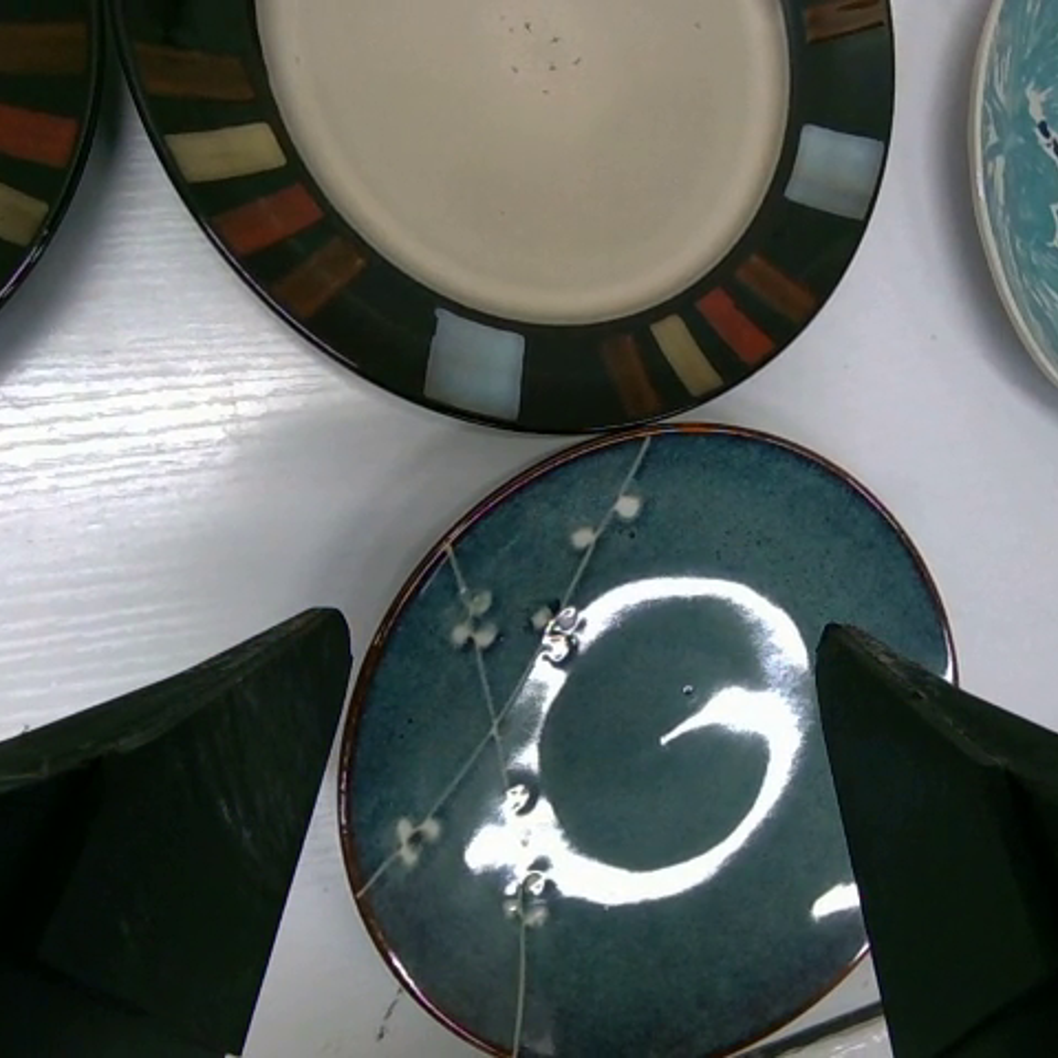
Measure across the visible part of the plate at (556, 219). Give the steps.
Physical size ≈ 19.6 cm
Edges: (197, 216), (867, 216)
Size in pixels = 867 - 197 = 670 px
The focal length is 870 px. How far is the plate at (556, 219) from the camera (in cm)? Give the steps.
Distance from the camera = focal length · physical size / size in pixels = 870 · 19.6 / 670 = 25.5 cm
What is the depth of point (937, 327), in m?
0.319
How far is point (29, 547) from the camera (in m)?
0.227
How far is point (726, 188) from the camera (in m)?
0.274
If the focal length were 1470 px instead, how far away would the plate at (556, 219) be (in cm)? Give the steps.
Distance from the camera = focal length · physical size / size in pixels = 1470 · 19.6 / 670 = 43.0 cm
